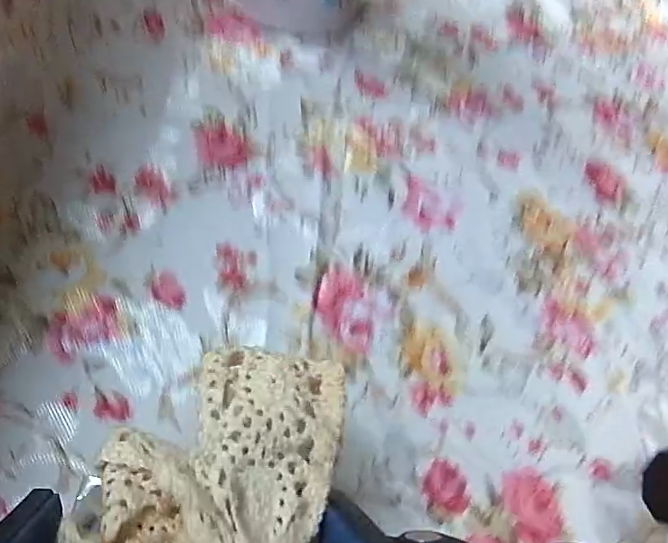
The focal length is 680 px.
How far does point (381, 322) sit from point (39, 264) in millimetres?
118

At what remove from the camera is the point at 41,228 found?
21.6 cm

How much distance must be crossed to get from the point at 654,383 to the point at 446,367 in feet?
0.310

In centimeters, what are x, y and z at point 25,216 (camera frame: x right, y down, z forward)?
(-10.4, -2.1, 21.3)

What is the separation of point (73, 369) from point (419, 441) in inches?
4.38

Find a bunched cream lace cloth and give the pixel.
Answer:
(215,509)

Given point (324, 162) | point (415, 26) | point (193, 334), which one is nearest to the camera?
point (193, 334)

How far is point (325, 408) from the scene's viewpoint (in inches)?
5.59

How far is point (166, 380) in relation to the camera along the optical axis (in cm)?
20.0

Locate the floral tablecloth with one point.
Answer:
[549, 210]

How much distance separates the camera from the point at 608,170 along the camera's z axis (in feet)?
1.013

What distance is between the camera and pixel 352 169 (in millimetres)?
267

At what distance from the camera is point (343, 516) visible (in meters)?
0.125

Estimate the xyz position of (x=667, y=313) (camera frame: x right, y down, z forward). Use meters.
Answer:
(0.147, 0.014, 0.269)

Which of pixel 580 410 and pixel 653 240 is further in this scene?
pixel 653 240

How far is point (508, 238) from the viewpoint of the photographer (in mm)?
266

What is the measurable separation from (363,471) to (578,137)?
20.5 cm

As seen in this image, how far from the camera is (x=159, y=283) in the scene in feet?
0.714

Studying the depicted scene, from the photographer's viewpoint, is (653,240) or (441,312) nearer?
(441,312)
